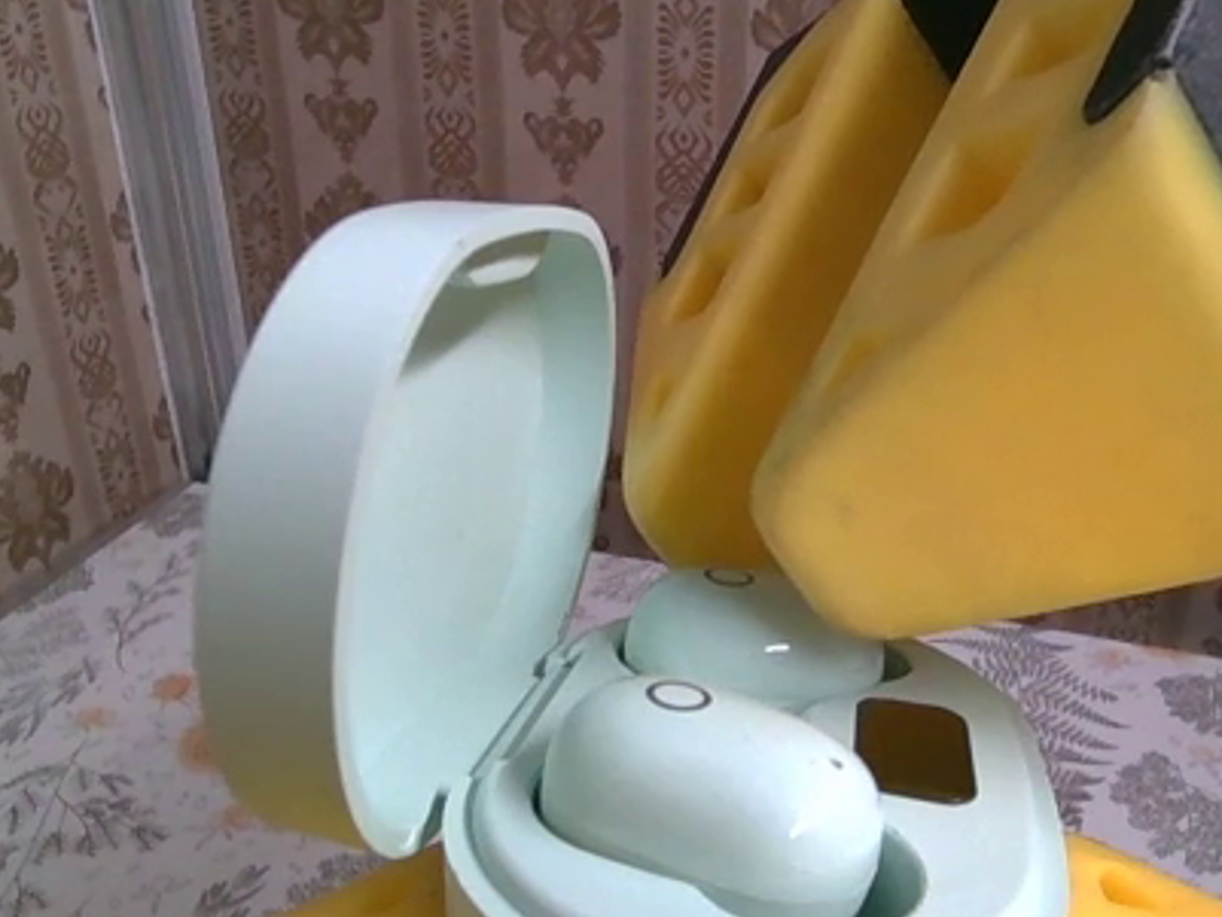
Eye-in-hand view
If this photo were flipped left to right, which half would the lid appear in, right or left? right
Turn the photo upside down with a half-turn. Is the seated earbud at [678, 778] then to the right or left of the lid? left
With y growing downward, would a filter keeping objects whose y is smaller than the y of the seated earbud at [678, 778] keep the lid? yes
